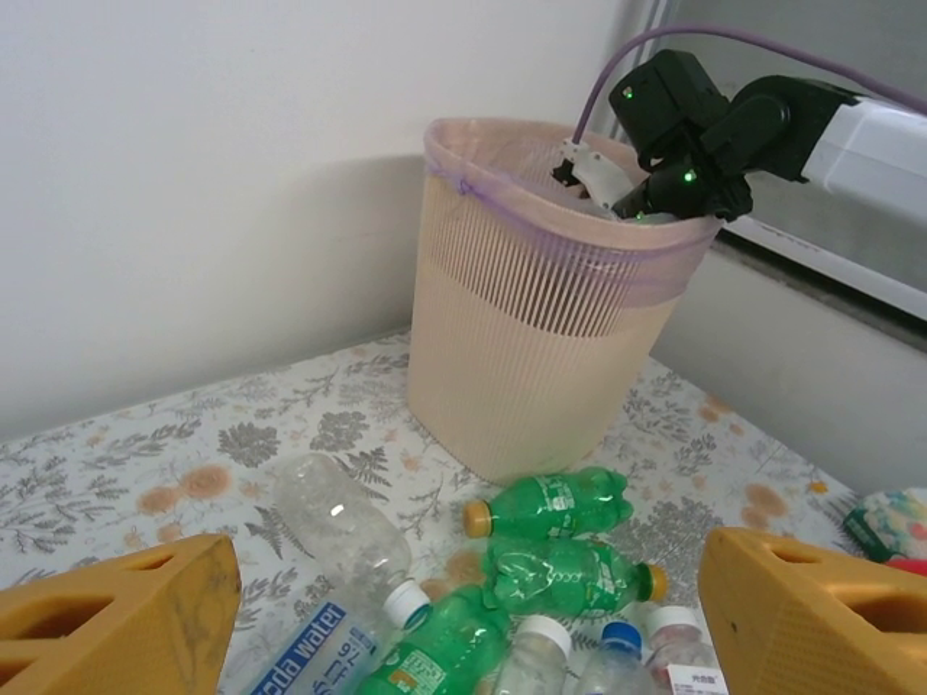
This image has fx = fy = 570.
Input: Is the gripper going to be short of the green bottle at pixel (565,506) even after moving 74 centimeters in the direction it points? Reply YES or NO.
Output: NO
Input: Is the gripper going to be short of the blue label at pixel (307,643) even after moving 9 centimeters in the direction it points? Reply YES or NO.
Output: YES
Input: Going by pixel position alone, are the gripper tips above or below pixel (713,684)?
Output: The gripper tips appear above pixel (713,684) in the camera image.
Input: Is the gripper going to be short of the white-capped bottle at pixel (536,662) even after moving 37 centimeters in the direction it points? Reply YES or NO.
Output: NO
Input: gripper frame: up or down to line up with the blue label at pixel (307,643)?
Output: Move down.
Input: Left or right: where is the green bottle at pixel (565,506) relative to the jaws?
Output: I'm going with right.
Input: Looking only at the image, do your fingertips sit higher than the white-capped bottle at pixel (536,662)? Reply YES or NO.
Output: YES.
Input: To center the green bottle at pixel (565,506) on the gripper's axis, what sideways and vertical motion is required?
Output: It's 9.0 centimeters right and 26.9 centimeters down.
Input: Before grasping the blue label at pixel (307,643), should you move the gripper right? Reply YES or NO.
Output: NO
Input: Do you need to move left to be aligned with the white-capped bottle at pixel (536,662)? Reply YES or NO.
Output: NO
